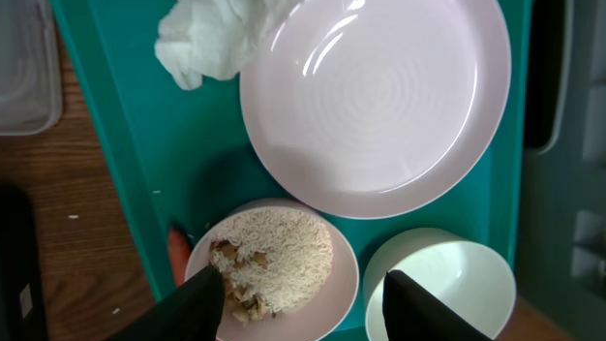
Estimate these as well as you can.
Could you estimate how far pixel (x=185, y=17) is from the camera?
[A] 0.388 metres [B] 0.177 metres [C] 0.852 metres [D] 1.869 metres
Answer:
B
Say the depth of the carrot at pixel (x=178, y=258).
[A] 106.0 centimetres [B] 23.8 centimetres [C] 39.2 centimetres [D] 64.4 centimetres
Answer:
B
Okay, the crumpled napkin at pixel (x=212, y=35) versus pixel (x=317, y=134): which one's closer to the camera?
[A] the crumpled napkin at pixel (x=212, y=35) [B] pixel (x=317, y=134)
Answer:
A
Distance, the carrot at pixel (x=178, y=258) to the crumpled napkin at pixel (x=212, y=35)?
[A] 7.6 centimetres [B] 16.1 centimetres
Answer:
B
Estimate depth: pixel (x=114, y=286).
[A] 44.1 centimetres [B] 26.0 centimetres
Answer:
B
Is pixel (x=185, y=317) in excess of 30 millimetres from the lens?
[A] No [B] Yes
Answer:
B
